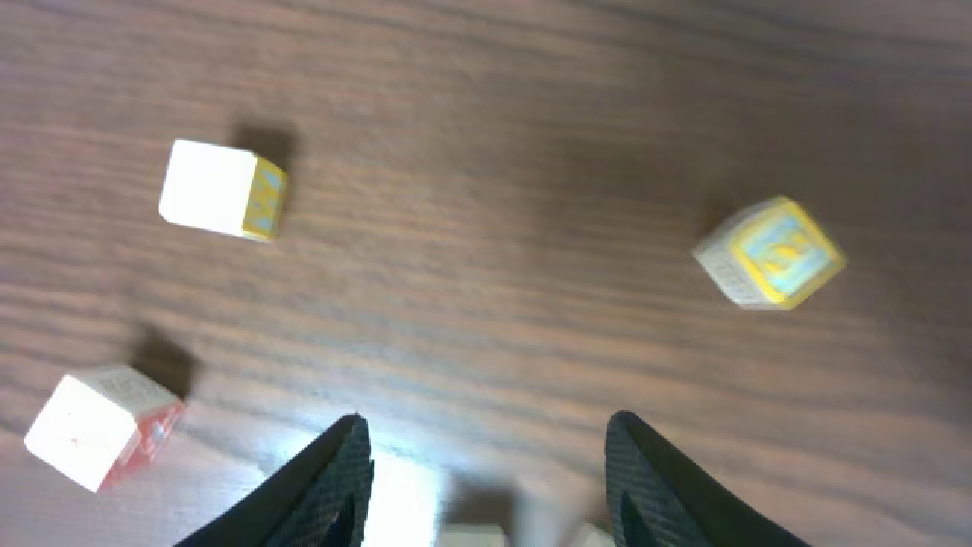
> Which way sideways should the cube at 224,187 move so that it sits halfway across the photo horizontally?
right
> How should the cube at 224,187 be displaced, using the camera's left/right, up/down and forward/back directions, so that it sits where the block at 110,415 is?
1.5 in to the left, 3.3 in down, 0.2 in back
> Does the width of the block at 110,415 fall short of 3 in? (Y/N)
Y
